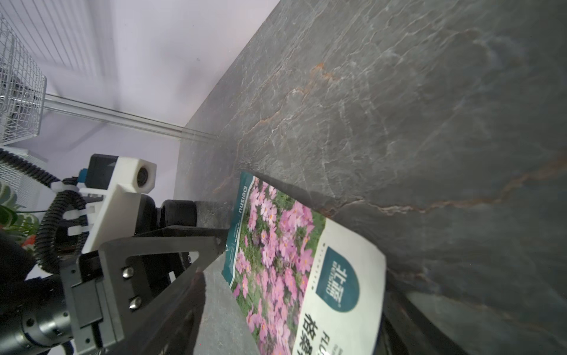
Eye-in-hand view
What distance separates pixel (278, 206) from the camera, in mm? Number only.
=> 155
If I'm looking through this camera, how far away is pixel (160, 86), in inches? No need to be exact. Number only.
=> 17
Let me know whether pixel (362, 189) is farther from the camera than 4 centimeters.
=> yes
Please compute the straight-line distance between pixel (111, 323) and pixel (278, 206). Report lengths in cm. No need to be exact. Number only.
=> 12
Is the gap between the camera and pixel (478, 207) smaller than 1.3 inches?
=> no
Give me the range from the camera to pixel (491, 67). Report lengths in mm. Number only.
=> 72
